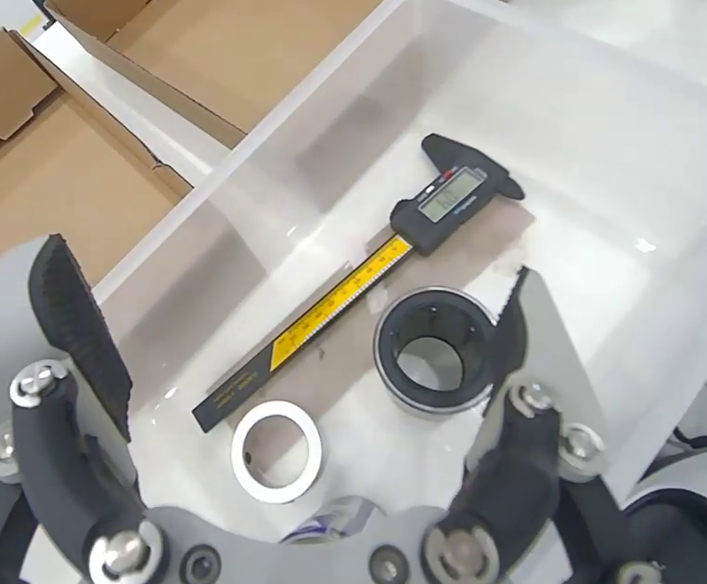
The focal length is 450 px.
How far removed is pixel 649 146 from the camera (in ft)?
0.694

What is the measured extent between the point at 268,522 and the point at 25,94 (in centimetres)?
41.1

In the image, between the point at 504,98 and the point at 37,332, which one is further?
the point at 504,98

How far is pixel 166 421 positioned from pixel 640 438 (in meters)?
0.236

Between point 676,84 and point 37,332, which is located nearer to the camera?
point 37,332

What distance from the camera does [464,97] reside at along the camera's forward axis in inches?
10.68

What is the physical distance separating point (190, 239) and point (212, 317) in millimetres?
73

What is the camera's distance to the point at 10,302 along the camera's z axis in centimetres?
8.4

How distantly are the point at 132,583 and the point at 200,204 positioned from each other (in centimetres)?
16.7

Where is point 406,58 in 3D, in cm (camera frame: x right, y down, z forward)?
(3.1, -13.4, 24.9)

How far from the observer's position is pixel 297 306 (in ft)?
0.901

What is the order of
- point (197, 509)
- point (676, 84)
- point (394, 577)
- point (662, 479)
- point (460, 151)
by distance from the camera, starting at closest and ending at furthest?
point (394, 577)
point (676, 84)
point (197, 509)
point (460, 151)
point (662, 479)

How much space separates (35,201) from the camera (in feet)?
1.112

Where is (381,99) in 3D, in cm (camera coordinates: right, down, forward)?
(1.7, -11.4, 25.8)

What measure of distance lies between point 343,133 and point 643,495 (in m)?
0.648

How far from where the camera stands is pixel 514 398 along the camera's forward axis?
0.300ft

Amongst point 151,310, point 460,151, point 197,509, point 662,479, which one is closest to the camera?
point 151,310

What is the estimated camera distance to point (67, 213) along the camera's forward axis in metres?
0.330

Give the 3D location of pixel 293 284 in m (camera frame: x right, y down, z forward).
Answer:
(-0.038, -0.005, 0.280)

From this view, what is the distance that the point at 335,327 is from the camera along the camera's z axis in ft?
0.871

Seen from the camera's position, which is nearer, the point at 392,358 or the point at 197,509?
the point at 392,358

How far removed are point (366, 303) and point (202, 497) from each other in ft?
0.470

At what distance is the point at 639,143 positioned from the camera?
0.215 meters
